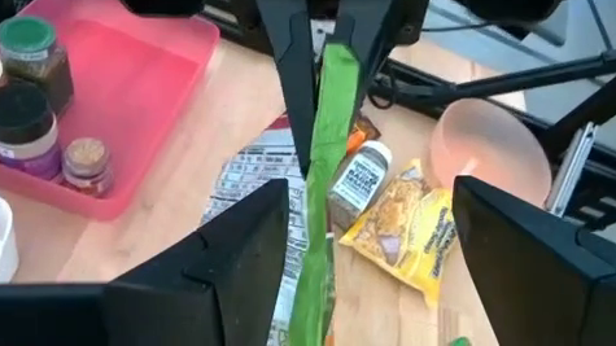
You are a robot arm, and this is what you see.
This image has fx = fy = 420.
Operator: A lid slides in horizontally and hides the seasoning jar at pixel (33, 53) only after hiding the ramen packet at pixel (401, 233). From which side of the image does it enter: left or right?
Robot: Right
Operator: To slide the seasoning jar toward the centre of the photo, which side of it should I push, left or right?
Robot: Left
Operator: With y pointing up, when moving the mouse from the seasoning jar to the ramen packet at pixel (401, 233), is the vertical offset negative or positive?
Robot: Negative
